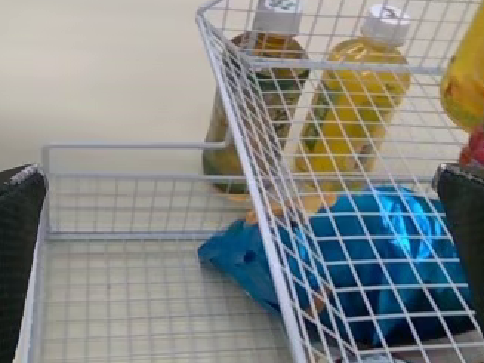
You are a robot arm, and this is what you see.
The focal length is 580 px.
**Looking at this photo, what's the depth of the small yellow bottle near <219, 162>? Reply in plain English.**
The camera is 16.1 inches from the small yellow bottle near <219, 162>.

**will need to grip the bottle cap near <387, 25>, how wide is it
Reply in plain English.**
1.1 inches

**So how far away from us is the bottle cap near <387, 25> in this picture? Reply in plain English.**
Looks like 14.6 inches.

